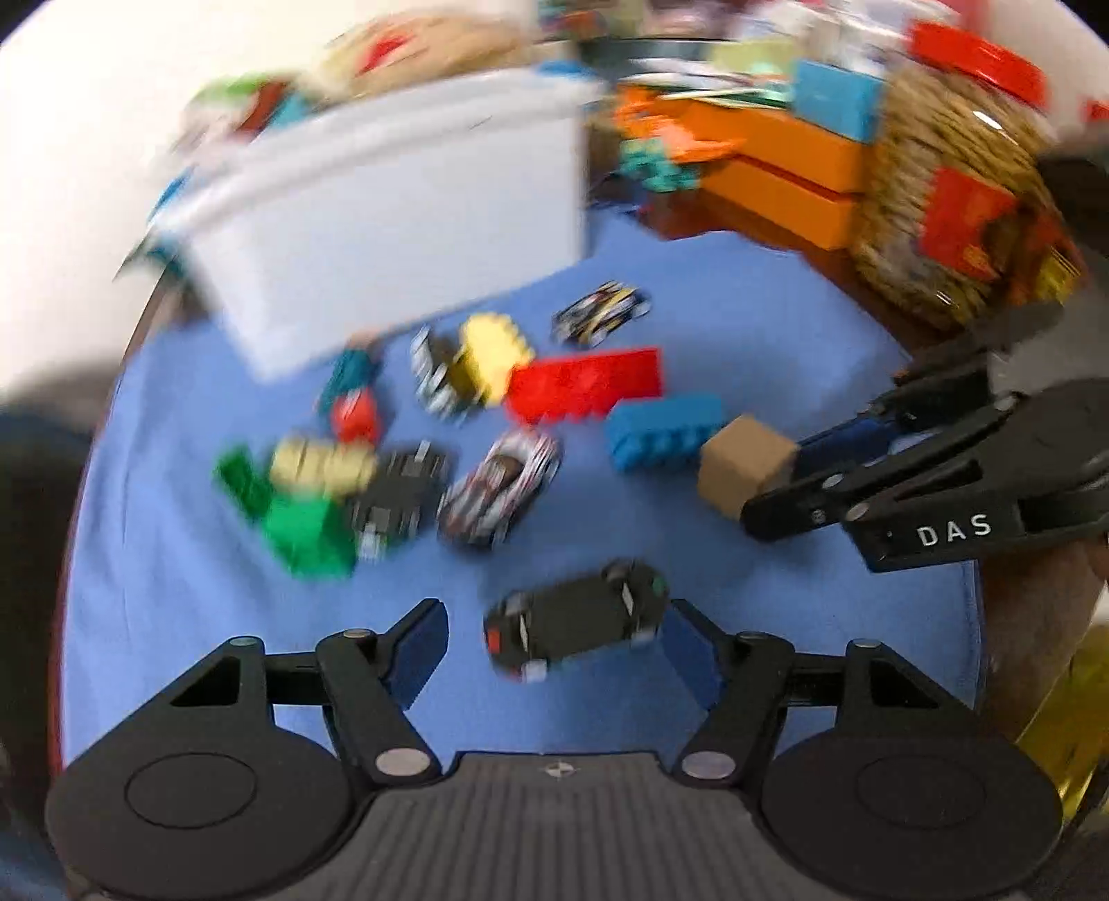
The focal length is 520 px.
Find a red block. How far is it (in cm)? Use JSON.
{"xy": [568, 386], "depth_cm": 23.9}
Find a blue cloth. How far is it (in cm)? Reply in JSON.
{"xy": [167, 576], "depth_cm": 20.7}
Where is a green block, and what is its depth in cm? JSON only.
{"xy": [310, 533], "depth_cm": 18.2}
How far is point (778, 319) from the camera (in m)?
0.294
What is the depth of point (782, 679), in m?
0.081
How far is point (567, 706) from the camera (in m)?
0.167
